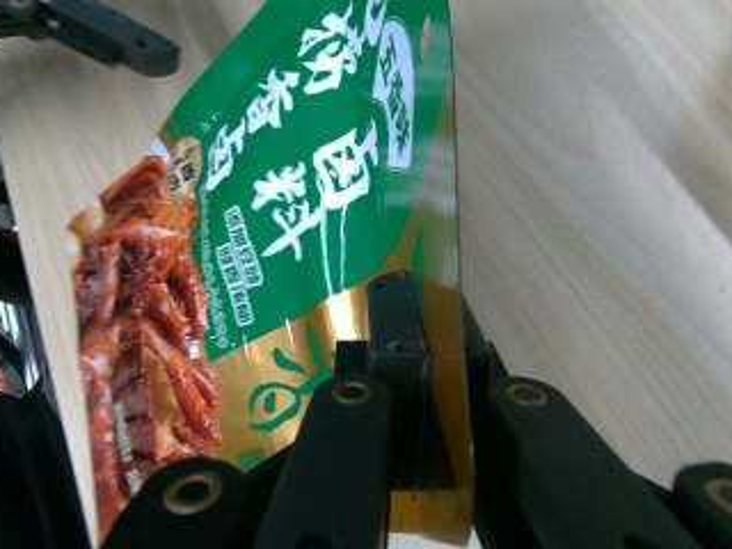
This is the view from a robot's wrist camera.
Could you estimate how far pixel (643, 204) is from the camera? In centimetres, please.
It's 14.5 cm away.

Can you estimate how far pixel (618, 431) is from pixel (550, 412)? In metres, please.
About 0.086 m apart.

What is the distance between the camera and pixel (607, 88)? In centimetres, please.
Roughly 15.5 cm from the viewpoint.

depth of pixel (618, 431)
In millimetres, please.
Maybe 137 mm.

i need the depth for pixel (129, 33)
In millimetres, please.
About 198 mm from the camera.

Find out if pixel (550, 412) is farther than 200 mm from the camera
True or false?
False.

